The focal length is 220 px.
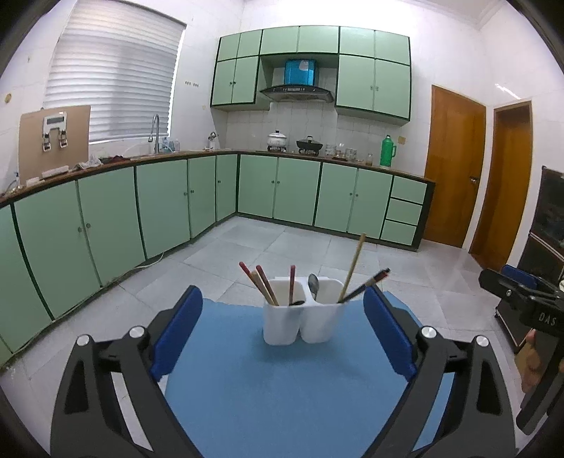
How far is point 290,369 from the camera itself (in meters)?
0.336

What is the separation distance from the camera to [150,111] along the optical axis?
156.6 centimetres

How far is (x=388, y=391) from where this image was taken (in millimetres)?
278

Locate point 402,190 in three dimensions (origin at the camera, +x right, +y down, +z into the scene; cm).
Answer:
(119.2, -40.6, 191.0)

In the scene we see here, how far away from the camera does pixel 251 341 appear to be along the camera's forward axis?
0.393 metres

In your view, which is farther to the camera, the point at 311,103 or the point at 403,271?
the point at 311,103

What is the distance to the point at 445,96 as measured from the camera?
5.761ft

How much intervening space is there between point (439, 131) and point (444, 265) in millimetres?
1635

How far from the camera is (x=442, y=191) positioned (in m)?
2.217

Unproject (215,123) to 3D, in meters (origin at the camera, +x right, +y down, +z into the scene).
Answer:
(-0.919, -1.467, 2.587)

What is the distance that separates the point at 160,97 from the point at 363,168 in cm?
218.3

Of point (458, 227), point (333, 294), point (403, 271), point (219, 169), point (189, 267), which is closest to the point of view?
point (333, 294)

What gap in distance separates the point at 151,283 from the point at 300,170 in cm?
174.8

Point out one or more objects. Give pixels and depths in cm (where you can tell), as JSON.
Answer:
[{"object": "white two-compartment utensil holder", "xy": [303, 322], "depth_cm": 38.0}, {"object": "long bamboo chopstick", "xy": [353, 263]}, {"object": "tiled floor", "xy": [387, 260], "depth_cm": 187.3}, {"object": "metal spoon", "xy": [313, 286], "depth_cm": 39.7}, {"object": "blue mat", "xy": [282, 387], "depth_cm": 29.9}]

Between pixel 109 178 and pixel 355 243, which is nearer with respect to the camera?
pixel 109 178

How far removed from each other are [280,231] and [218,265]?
879mm

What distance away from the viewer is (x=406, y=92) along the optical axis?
1.621 metres

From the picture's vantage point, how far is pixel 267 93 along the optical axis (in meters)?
2.104
